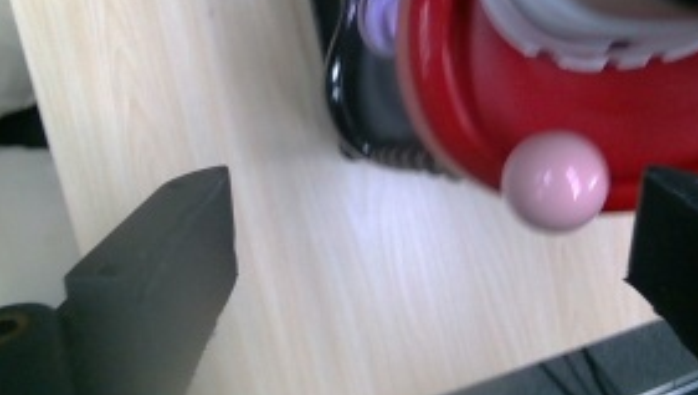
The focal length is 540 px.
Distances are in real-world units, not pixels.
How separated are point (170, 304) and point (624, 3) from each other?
0.14m

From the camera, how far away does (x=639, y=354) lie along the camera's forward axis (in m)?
1.35

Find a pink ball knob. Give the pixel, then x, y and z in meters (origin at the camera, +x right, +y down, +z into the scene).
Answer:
(555, 180), at (0.059, -0.005, 0.152)

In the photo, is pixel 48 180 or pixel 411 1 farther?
pixel 48 180

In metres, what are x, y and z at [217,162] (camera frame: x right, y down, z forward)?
(-0.114, -0.031, 0.476)

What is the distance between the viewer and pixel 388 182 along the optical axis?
0.50 meters

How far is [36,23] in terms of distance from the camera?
1.453 ft

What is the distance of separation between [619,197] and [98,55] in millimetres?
424

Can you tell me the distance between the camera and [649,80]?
0.566ft

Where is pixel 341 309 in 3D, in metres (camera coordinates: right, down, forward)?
(-0.006, 0.103, 0.510)

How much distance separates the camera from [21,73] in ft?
1.88

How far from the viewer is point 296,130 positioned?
481mm

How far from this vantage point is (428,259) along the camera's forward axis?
515mm

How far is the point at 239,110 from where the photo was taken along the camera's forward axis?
47.3 centimetres

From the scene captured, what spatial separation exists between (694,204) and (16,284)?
0.59 metres

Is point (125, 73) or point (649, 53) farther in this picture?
point (125, 73)

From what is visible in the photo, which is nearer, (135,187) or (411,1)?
(411,1)

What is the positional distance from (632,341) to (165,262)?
1.52m
